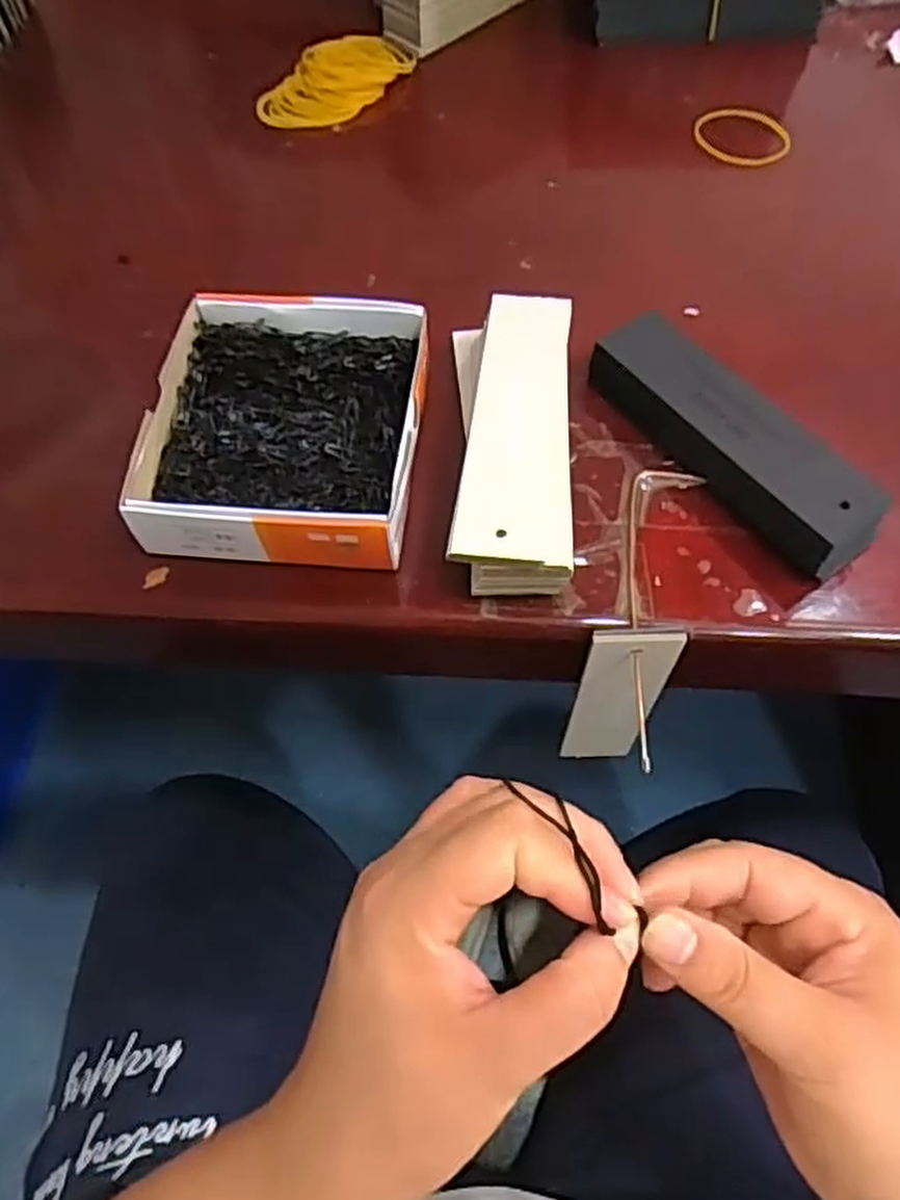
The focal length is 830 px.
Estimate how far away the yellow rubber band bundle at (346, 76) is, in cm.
47.2
